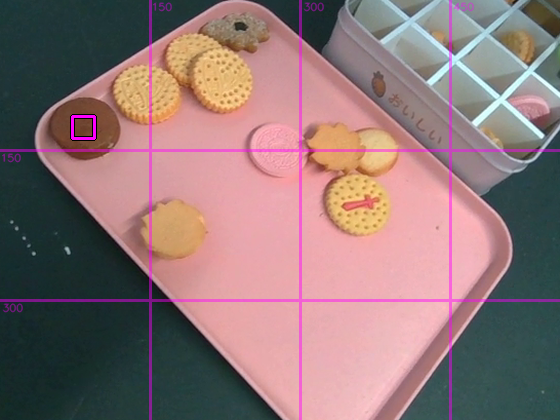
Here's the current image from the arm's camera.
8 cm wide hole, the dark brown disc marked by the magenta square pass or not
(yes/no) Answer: yes
